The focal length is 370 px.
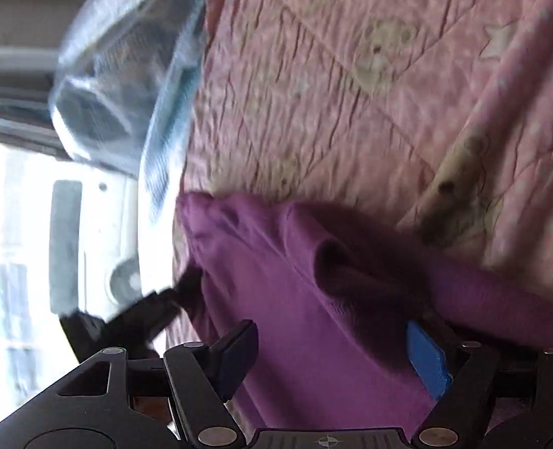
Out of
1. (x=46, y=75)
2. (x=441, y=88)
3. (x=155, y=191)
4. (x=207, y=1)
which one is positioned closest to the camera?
(x=441, y=88)

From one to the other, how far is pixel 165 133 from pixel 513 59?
687mm

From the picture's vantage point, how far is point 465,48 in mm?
145

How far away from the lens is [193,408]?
6.6cm

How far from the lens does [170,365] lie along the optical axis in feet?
0.28

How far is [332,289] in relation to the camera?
145 millimetres

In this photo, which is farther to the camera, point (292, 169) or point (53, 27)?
point (53, 27)

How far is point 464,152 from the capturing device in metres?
0.14

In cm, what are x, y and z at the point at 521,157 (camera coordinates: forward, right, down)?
(12.1, 9.4, -2.7)

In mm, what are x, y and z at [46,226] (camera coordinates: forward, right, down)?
(1492, -1070, -2)

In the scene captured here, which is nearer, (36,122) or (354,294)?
(354,294)

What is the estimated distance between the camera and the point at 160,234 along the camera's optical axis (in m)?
0.71

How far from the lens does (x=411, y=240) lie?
0.496ft

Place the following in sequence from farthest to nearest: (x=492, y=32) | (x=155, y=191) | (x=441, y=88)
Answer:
1. (x=155, y=191)
2. (x=441, y=88)
3. (x=492, y=32)

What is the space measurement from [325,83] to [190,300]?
29.7 cm

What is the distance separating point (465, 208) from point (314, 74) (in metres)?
0.16

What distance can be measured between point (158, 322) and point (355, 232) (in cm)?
33.9

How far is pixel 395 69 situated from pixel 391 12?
42 mm

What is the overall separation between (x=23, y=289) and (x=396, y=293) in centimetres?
183.2

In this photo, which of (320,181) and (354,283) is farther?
(320,181)

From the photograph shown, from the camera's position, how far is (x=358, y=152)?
21.1cm

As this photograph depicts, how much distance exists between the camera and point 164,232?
678 mm

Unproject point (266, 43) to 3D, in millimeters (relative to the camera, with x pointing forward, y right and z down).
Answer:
(339, -14, -178)
